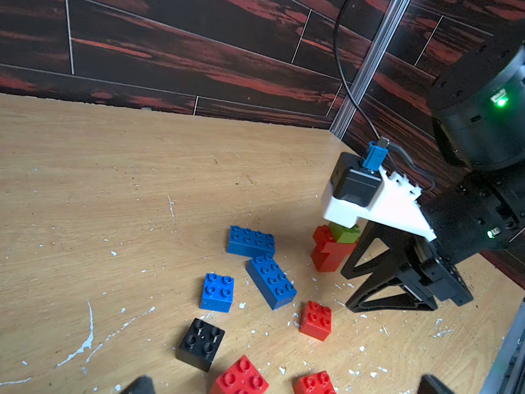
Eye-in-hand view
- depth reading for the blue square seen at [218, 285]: 28.8 centimetres.
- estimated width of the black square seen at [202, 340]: 3.1 centimetres.
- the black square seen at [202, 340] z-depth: 24.1 centimetres.
